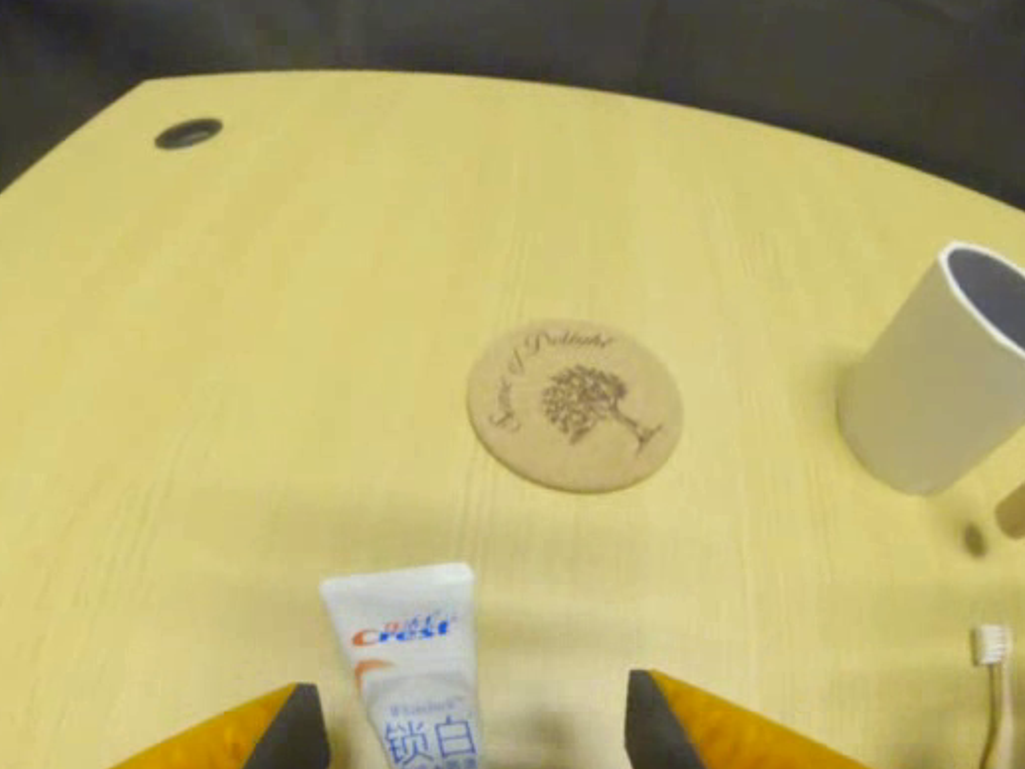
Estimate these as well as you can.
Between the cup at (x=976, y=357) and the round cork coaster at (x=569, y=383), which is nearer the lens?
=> cup
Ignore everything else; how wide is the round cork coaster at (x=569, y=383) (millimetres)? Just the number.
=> 95
